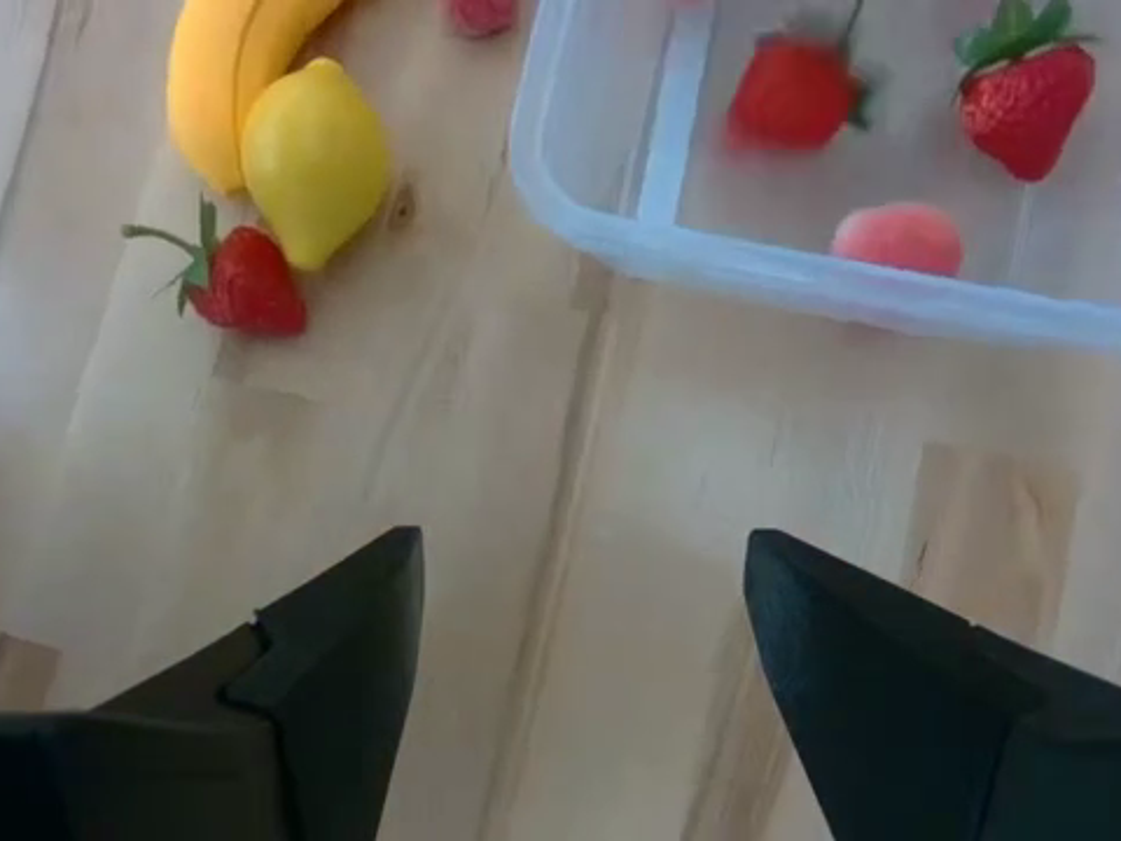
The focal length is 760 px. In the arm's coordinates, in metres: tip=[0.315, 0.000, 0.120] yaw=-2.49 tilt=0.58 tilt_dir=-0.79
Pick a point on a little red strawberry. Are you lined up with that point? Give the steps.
Little red strawberry: at (799, 94)
Spot straight below the gripper: (587, 582)
Error right in the picture ≈ 0.063 m
Error up in the picture ≈ 0.135 m
Picture right, in the arm's axes = (cos(yaw), sin(yaw)) = (cos(-2.49), sin(-2.49)) = (-0.795, -0.606)
Picture up, in the arm's axes = (-sin(yaw), cos(yaw)) = (0.606, -0.795)
Move = error right × picture right + error up × picture up = 0.063 × (-0.795, -0.606) + 0.135 × (0.606, -0.795) = (0.032, -0.146) m
Target = tip + move = (0.315, 0.000) + (0.032, -0.146) = (0.347, -0.146) m
Length of the move = √(0.032² + (-0.146)²) = 0.149 m
Lined up (within 0.02 m)? 0.149 ≥ 0.02, so no
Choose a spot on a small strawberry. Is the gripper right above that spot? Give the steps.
Small strawberry: at (1033, 73)
Spot straight below the gripper: (587, 582)
Error right in the picture ≈ 0.123 m
Error up in the picture ≈ 0.133 m
Picture right, in the arm's axes = (cos(yaw), sin(yaw)) = (cos(-2.49), sin(-2.49)) = (-0.795, -0.606)
Picture up, in the arm's axes = (-sin(yaw), cos(yaw)) = (0.606, -0.795)
Move = error right × picture right + error up × picture up = 0.123 × (-0.795, -0.606) + 0.133 × (0.606, -0.795) = (-0.017, -0.180) m
Target = tip + move = (0.315, 0.000) + (-0.017, -0.180) = (0.298, -0.180) m
Length of the move = √((-0.017)² + (-0.180)²) = 0.181 m
Lined up (within 0.02 m)? 0.181 ≥ 0.02, so no
